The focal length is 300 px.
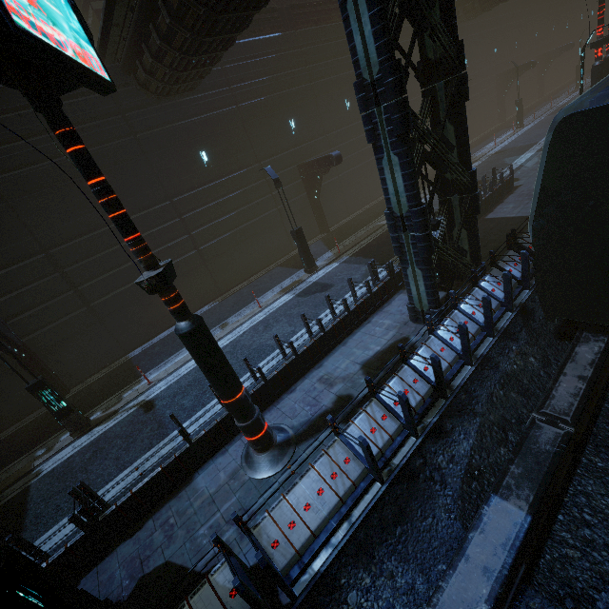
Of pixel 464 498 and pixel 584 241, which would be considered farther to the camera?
pixel 584 241

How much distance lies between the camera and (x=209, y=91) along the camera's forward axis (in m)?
16.4

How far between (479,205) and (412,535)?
27.9 feet

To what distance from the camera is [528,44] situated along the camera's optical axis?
3759cm

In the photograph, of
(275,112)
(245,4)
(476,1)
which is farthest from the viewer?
(476,1)

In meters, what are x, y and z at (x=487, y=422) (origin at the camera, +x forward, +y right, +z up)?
(6.91, 4.16, -2.69)

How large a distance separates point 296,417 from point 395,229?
18.6 feet

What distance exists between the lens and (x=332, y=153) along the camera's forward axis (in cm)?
1755

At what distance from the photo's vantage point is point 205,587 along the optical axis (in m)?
4.77

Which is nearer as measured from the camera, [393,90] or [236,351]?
[393,90]

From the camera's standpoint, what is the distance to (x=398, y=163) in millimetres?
7098

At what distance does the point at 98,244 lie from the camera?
14422 millimetres

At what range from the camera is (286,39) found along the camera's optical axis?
60.5ft

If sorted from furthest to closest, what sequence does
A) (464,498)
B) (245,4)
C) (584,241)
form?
(245,4)
(584,241)
(464,498)

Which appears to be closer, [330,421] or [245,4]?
[330,421]

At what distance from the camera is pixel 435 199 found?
1978 centimetres

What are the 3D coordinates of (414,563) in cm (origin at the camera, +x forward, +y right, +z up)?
(536, 193, -456)

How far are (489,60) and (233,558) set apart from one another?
46.4 meters

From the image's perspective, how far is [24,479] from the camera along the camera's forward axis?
33.0 ft

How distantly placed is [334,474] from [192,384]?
23.6 ft

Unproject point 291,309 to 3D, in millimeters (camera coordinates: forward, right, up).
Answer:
(13602, -574, -234)

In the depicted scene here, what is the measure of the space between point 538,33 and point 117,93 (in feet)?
170

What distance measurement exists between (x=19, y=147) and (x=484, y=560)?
1925 centimetres
